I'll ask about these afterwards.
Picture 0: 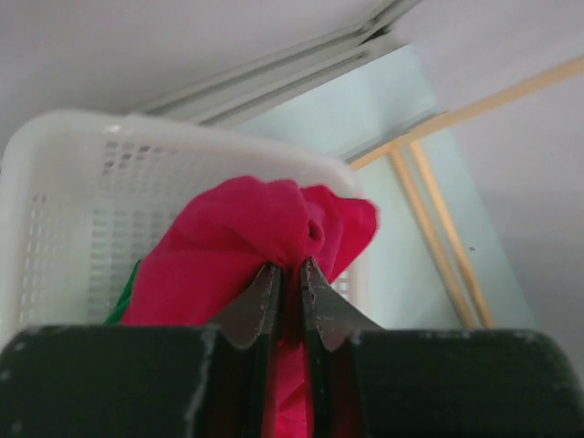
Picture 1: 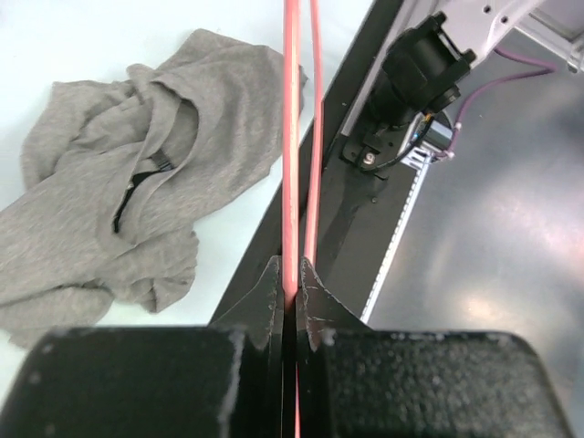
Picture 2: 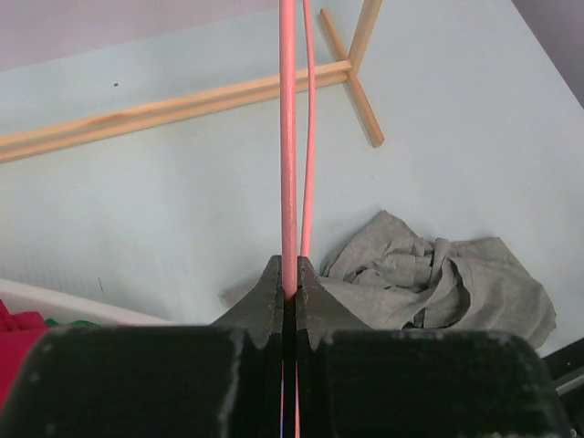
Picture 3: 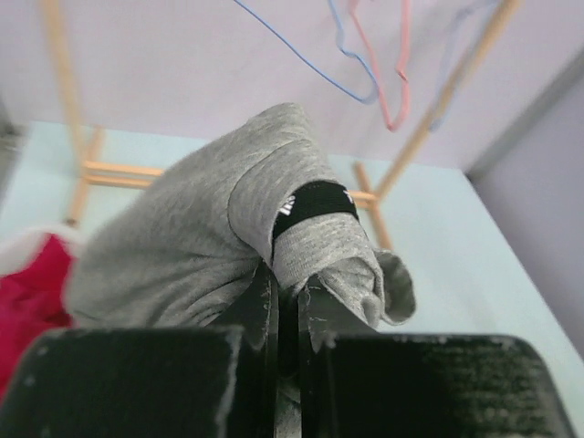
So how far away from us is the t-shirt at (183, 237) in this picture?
13.8 centimeters

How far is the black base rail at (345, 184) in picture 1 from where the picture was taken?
46.1 centimeters

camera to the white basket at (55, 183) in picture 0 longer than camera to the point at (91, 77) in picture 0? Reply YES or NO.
NO

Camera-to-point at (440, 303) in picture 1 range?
46.0 centimeters

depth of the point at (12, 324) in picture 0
19.7 centimeters

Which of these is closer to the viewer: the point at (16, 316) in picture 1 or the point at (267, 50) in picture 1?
the point at (16, 316) in picture 1

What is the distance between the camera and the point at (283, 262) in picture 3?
11.1 centimeters

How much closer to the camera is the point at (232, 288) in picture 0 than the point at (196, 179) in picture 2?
40.7 centimeters

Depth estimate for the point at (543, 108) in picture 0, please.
47.3 centimeters

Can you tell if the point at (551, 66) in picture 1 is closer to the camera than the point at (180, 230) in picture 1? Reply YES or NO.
NO

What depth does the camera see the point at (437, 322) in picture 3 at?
69.7 centimeters

